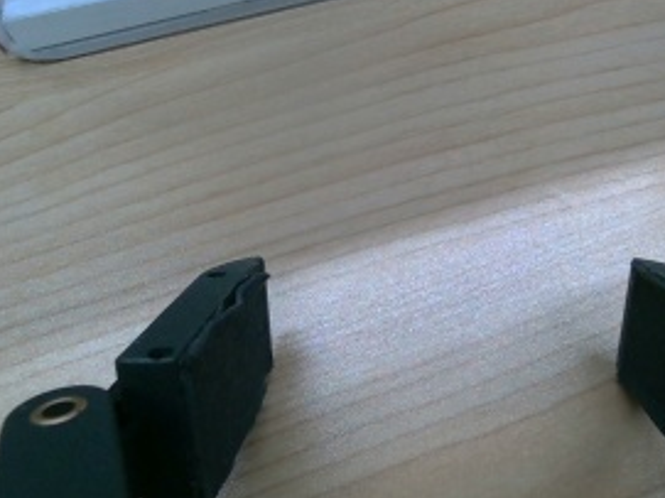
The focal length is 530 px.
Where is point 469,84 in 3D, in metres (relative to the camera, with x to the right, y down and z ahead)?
(0.037, -0.044, 0.141)

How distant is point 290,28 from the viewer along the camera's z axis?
6.28 inches

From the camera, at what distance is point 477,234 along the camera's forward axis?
0.117m

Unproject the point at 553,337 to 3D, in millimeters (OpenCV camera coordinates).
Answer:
(45, 18, 103)

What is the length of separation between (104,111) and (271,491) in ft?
0.350

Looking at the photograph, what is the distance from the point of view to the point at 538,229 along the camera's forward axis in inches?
4.58

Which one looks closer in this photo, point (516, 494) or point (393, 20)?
point (516, 494)

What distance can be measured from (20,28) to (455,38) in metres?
0.115

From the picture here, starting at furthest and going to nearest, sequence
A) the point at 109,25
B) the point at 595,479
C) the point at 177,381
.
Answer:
the point at 109,25 > the point at 595,479 > the point at 177,381

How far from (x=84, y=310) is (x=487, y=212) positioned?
3.53 inches

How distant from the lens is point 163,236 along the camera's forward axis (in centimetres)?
12.5

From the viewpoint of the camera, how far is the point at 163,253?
0.402 feet

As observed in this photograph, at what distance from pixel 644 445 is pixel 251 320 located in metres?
0.074

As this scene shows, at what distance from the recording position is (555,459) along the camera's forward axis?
91 mm

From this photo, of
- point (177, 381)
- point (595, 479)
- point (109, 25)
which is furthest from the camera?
point (109, 25)

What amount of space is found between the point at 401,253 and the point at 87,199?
0.075m

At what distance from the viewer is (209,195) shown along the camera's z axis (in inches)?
5.12

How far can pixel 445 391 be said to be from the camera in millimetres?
100

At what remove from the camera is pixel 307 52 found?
15.3 centimetres

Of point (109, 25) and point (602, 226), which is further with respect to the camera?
point (109, 25)

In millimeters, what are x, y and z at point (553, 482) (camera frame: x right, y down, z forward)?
(39, 41, 89)

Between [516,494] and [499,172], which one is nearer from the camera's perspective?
[516,494]

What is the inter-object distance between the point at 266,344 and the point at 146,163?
0.062 m
